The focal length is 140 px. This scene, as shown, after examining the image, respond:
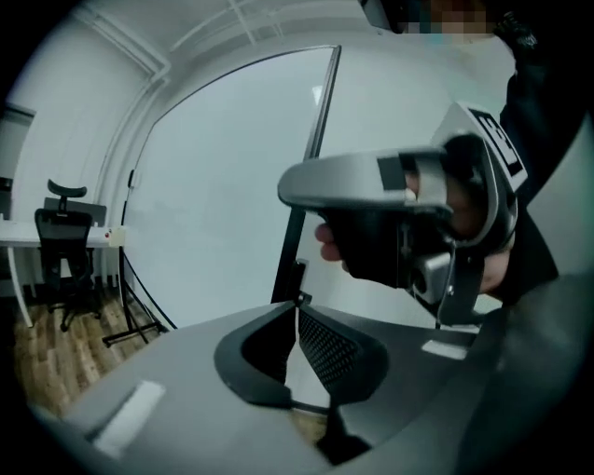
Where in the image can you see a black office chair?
(63, 246)

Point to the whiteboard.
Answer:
(223, 176)

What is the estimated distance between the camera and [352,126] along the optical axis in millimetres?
576

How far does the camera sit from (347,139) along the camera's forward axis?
583 mm

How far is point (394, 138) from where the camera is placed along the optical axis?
531 millimetres

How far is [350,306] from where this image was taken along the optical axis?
1.903 ft

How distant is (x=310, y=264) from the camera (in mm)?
617

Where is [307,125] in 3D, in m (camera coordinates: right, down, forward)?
(0.053, -0.587, 0.619)

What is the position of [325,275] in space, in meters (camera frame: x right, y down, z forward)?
(0.128, 0.167, 0.604)

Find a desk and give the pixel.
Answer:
(18,236)

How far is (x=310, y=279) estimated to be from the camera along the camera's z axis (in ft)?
2.022

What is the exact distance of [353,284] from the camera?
57.8 cm

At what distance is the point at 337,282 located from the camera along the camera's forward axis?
593 millimetres
